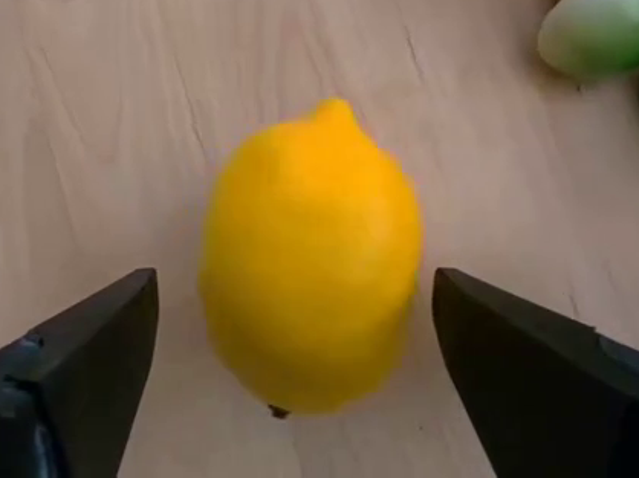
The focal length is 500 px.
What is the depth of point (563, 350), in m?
0.071
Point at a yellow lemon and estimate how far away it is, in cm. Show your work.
Pixel: (311, 255)
Edge pixels: (203, 242), (416, 267)
Apparent size = sqrt((416 - 203)^2 + (267 - 242)^2) = 214 px
Physical size ≈ 4.5 cm
Depth = focal length * physical size / apparent size = 500 * 4.5 / 214 = 10.5 cm
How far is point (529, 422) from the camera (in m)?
0.080
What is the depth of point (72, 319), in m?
0.077
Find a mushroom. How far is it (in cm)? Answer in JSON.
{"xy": [616, 19], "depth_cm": 10.9}
